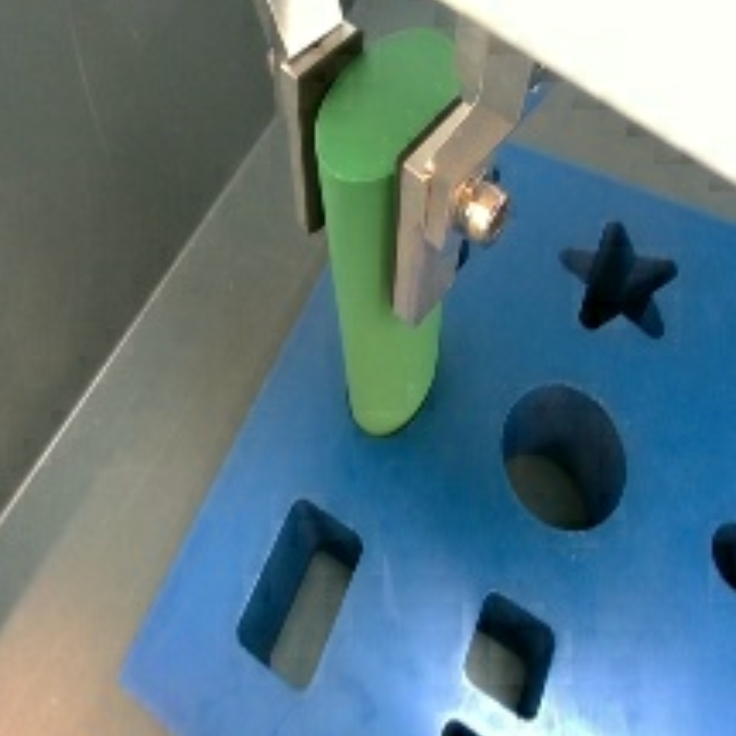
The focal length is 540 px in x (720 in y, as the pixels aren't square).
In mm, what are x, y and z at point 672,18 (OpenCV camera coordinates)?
(40, -35, 71)

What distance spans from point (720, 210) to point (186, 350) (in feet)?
0.980

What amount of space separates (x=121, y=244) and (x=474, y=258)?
18.4 centimetres

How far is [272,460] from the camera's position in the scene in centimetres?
20.1

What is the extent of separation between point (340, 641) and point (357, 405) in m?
0.061

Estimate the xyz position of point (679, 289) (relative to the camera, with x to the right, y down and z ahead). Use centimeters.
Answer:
(12.5, -2.4, 22.0)

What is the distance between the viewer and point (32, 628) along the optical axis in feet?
0.763

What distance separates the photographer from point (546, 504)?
23.7 cm

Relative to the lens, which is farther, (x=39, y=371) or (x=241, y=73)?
(x=241, y=73)

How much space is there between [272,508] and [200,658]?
0.044m

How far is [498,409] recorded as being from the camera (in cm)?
20.5

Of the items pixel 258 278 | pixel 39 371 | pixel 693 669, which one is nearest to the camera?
pixel 693 669

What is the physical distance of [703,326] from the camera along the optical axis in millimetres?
212

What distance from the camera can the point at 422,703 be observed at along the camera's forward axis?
16.8 cm

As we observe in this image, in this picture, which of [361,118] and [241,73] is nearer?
[361,118]

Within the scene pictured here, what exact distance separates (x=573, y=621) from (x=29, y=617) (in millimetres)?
229

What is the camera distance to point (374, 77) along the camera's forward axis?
5.18 inches

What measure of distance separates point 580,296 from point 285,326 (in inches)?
5.80

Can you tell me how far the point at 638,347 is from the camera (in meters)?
0.210

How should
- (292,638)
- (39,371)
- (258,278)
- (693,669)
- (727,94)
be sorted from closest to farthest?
(727,94), (693,669), (292,638), (39,371), (258,278)

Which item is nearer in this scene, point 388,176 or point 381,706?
point 388,176

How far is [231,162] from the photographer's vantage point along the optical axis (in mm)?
331

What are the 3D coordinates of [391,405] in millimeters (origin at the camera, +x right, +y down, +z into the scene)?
(8, 10, 190)
